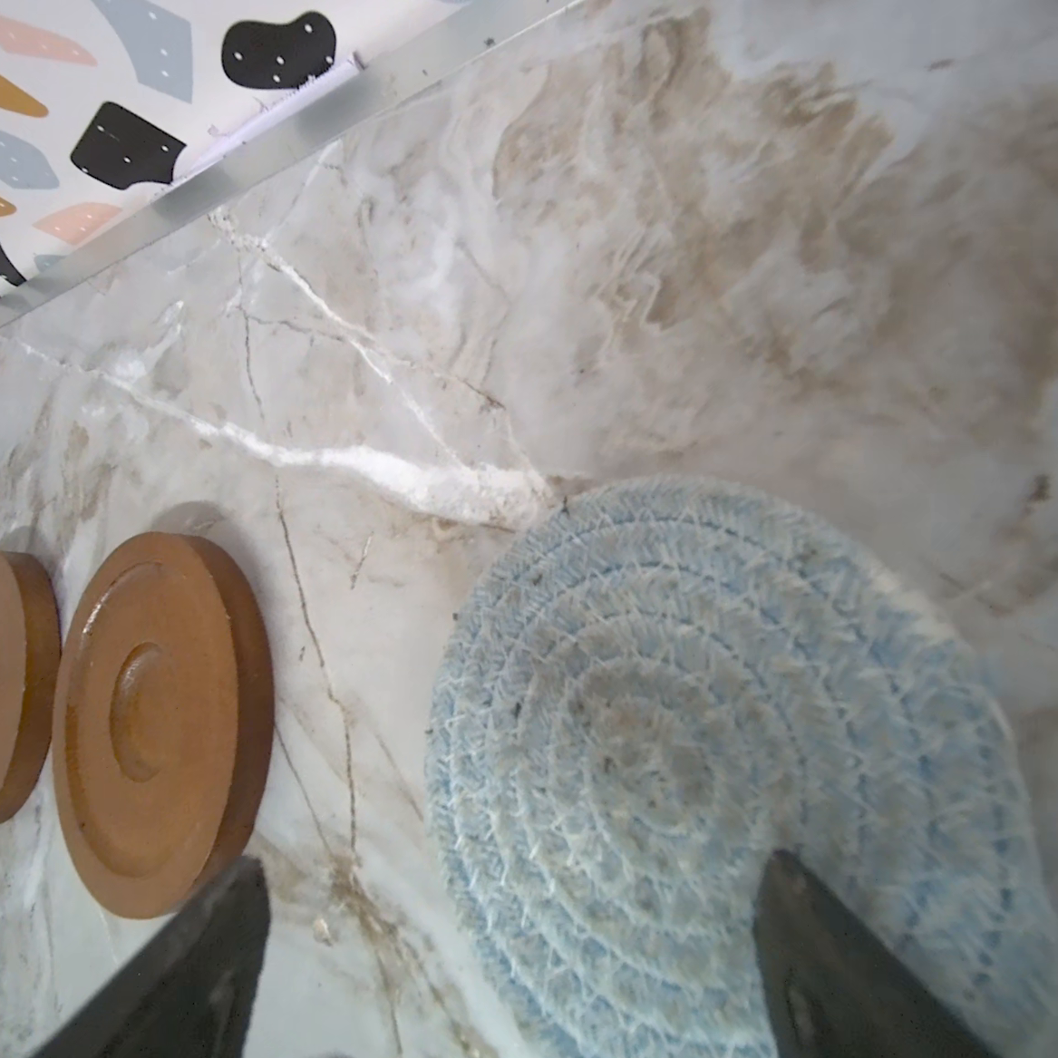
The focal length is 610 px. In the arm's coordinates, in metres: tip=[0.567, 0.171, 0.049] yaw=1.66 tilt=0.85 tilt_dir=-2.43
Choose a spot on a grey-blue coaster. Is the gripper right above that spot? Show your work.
Grey-blue coaster: at (689, 752)
Spot straight below the gripper: (580, 853)
Error right in the picture ≈ 0.021 m
Error up in the picture ≈ 0.018 m
Picture right, in the arm's axes = (cos(yaw), sin(yaw)) = (cos(1.66), sin(1.66)) = (-0.089, 0.996)
Picture up, in the arm's axes = (-sin(yaw), cos(yaw)) = (-0.996, -0.089)
Move = error right × picture right + error up × picture up = 0.021 × (-0.089, 0.996) + 0.018 × (-0.996, -0.089) = (-0.020, 0.019) m
Target = tip + move = (0.567, 0.171) + (-0.020, 0.019) = (0.547, 0.190) m
Length of the move = √((-0.020)² + 0.019²) = 0.028 m
Lined up (within 0.02 m)? 0.028 ≥ 0.02, so no
